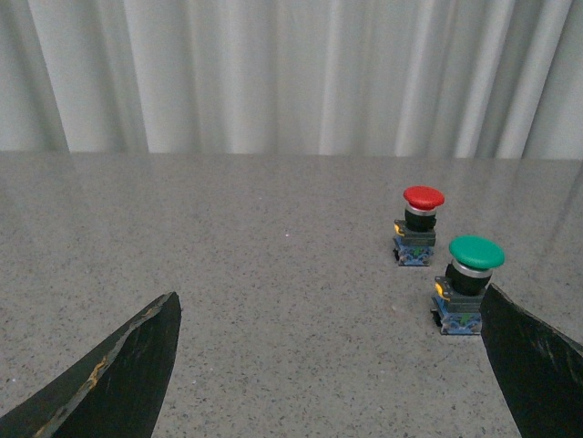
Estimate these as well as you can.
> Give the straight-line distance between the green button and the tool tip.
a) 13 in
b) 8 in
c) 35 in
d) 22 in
b
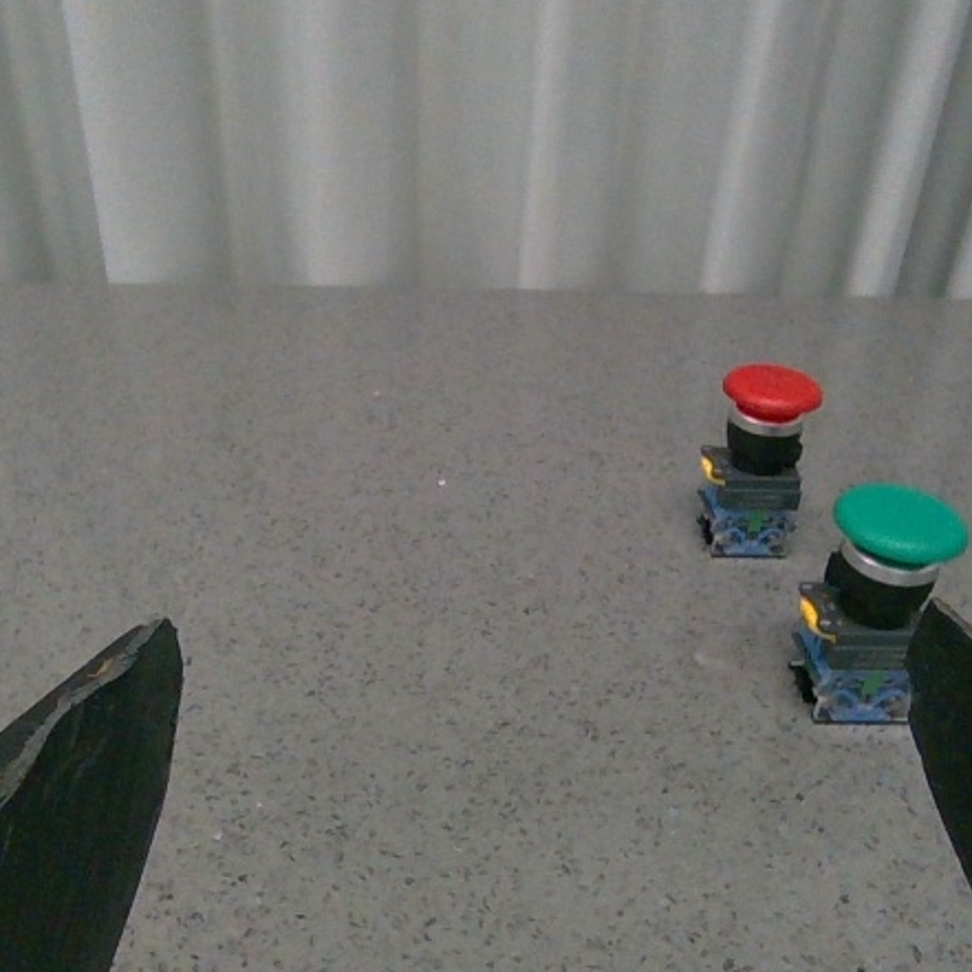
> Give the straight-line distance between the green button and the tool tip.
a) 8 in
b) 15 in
a
